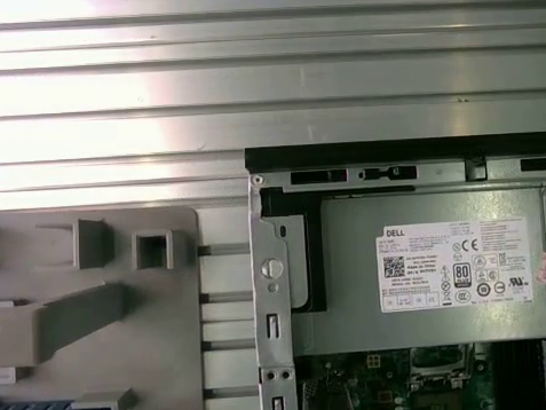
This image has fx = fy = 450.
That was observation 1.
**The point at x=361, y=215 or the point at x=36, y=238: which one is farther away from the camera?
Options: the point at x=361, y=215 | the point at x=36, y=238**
the point at x=36, y=238

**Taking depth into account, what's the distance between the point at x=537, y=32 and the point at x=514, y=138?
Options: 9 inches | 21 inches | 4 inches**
9 inches

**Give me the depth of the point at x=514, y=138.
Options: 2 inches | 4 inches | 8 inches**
8 inches

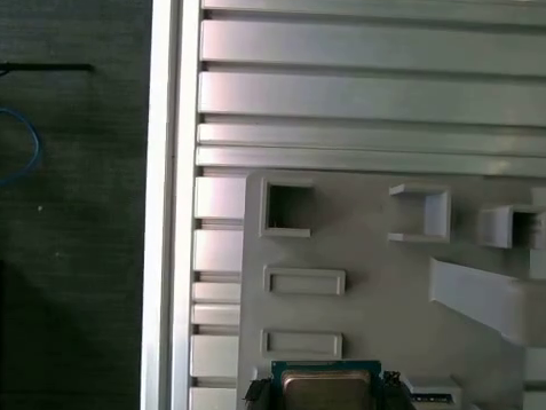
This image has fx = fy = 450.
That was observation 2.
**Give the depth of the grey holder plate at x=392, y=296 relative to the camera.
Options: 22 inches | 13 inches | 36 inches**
13 inches

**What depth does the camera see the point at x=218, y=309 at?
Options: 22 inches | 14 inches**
14 inches

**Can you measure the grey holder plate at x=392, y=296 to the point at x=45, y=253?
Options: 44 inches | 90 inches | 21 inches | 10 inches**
44 inches

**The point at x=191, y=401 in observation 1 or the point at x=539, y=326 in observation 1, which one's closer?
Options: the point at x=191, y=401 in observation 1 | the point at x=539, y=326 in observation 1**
the point at x=539, y=326 in observation 1

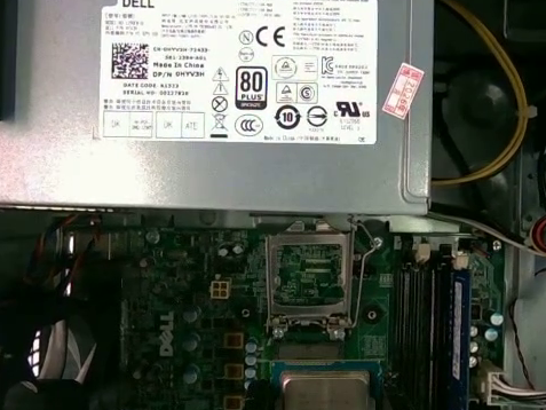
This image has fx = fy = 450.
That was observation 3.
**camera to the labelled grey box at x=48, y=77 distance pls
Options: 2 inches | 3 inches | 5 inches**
5 inches

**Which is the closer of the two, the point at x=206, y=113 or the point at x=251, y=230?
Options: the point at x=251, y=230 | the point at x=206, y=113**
the point at x=206, y=113

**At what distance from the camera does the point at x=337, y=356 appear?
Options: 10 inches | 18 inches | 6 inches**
10 inches

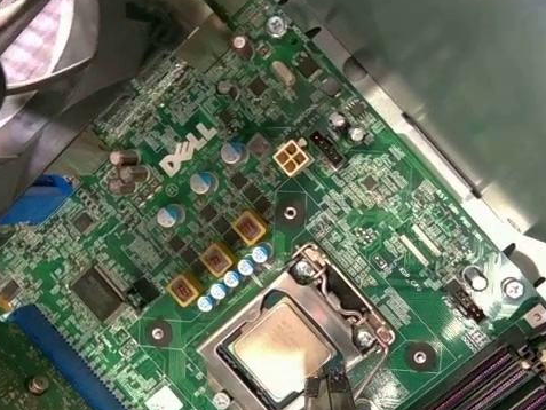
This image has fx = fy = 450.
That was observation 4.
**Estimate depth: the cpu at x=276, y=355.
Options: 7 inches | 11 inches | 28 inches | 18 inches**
7 inches

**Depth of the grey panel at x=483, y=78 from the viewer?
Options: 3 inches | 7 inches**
3 inches

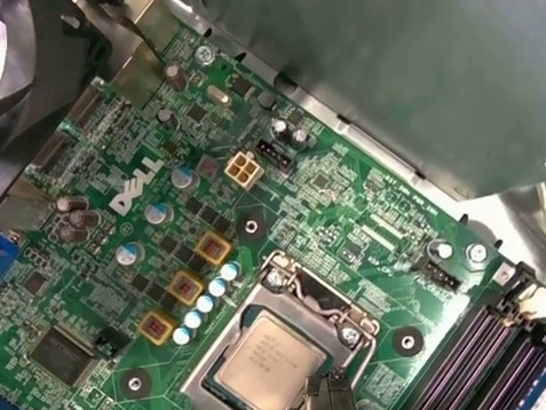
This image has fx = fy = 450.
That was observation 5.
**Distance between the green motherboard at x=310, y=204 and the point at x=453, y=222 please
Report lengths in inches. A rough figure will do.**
2 inches.

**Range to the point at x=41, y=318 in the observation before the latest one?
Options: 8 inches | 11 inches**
8 inches

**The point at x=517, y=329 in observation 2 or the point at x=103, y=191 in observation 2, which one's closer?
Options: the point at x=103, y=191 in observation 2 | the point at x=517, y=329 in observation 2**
the point at x=517, y=329 in observation 2

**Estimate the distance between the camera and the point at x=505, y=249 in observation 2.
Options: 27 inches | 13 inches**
13 inches

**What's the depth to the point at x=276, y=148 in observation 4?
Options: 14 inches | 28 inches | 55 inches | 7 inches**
7 inches

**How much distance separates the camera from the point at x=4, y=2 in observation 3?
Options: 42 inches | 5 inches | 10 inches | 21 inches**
5 inches

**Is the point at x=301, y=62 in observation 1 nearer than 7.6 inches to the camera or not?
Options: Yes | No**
No

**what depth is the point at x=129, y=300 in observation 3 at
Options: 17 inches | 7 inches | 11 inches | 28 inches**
11 inches

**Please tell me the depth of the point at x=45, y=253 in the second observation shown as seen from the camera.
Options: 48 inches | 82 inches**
48 inches

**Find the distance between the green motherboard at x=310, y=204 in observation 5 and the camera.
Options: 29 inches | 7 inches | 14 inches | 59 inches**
7 inches

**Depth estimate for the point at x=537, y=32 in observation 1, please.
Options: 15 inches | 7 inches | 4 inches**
15 inches

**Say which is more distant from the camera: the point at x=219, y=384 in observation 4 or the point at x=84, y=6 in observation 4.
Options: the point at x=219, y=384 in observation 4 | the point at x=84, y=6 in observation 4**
the point at x=219, y=384 in observation 4

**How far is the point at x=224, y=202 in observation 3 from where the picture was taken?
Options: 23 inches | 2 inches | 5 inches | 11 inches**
5 inches

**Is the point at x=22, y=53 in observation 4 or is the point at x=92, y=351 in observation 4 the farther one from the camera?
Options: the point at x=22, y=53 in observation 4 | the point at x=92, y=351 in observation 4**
the point at x=92, y=351 in observation 4

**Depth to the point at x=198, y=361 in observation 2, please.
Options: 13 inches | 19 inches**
13 inches

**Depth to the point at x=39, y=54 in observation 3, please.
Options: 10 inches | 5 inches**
5 inches

